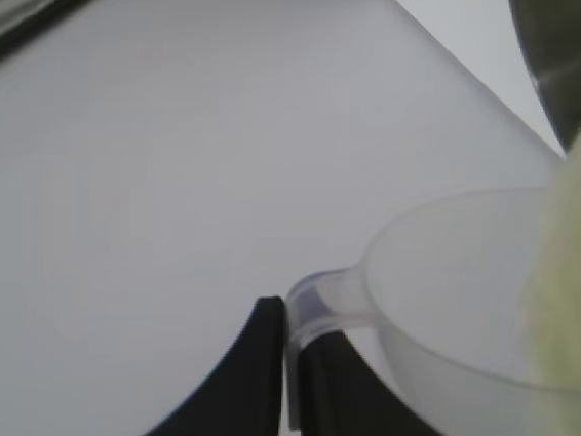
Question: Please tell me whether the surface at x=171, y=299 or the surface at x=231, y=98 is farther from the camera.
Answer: surface at x=231, y=98

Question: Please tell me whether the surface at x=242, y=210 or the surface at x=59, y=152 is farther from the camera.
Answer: surface at x=59, y=152

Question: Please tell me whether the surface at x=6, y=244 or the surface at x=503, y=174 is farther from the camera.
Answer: surface at x=6, y=244

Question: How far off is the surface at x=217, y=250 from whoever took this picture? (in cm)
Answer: 52.0

